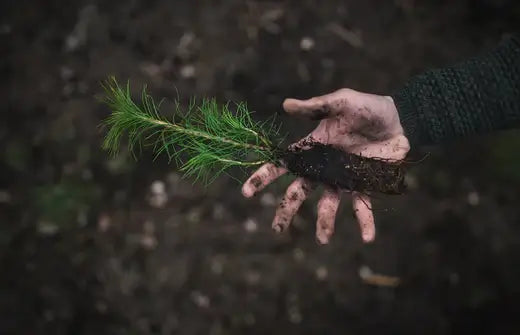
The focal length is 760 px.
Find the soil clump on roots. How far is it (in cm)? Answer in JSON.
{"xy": [345, 169], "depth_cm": 76.2}
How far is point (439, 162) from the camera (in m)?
1.006
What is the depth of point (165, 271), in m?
1.012
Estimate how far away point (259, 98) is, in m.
1.000
